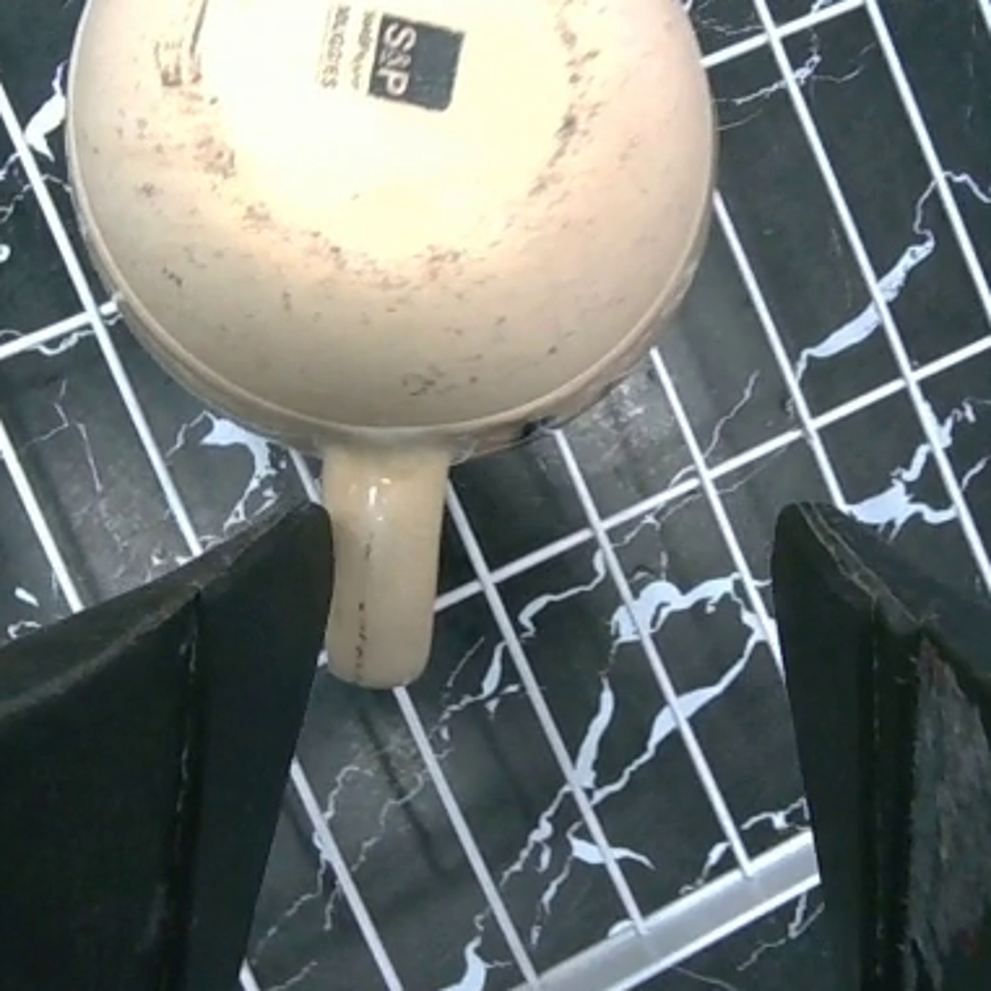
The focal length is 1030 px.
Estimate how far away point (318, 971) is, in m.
0.257
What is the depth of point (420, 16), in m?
0.129
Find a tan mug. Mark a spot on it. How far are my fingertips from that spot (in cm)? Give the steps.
Where the fingertips would meet: pixel (554, 520), depth ≈ 14.9 cm
Tan mug: pixel (391, 141), depth ≈ 12.8 cm
Forward = object depth - fingertip depth = 12.8 - 14.9 = -2.1 cm
Right of the fingertips ≈ -1.9 cm
Down from the fingertips ≈ -5.0 cm
Total distance = √(forward² + right² + down²) = √((-2.1)² + (-1.9)² + (-5.0)²) = 5.7 cm
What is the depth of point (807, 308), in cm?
27.8
